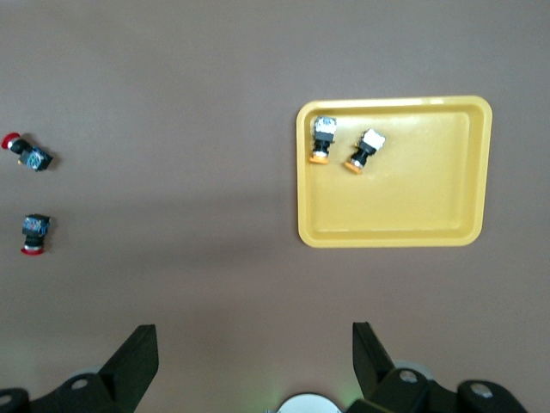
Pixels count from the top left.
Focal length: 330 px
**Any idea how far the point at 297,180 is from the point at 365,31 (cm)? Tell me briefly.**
Straight-line distance, the point at 297,180 to the point at 365,31: 28.2 centimetres.

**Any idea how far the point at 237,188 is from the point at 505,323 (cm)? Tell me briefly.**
Straight-line distance, the point at 237,188 to the point at 505,323: 59.8 centimetres.

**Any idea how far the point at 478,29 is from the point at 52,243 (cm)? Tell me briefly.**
Straight-line distance, the point at 478,29 to the point at 52,243: 89.9 centimetres.

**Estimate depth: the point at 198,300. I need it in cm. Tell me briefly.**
The point at 198,300 sits 68.9 centimetres from the camera.

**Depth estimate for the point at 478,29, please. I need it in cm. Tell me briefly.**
The depth of the point at 478,29 is 55.9 centimetres.

